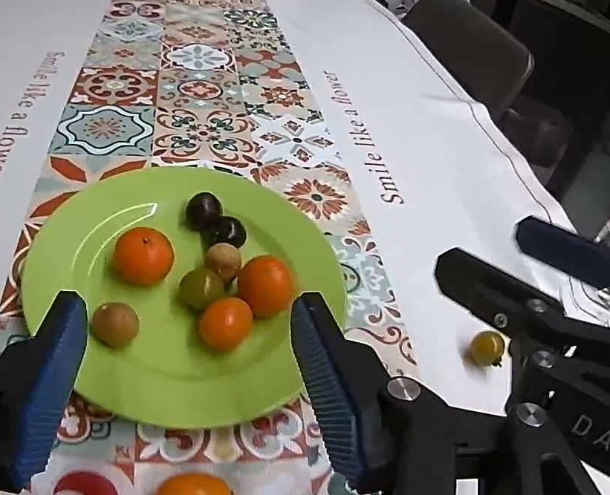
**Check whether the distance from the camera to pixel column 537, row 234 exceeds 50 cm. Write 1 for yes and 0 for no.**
0

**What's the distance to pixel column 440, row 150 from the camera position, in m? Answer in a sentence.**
Pixel column 440, row 150 sits 0.538 m from the camera.

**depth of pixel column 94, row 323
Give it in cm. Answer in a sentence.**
Pixel column 94, row 323 sits 24.9 cm from the camera.

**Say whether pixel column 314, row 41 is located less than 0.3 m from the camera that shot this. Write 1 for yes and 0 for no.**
0

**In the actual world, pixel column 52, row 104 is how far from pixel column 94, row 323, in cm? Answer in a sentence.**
Pixel column 94, row 323 lies at a distance from pixel column 52, row 104 of about 29.7 cm.

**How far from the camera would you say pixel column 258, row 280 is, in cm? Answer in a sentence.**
From where the picture was taken, pixel column 258, row 280 is about 28.4 cm away.

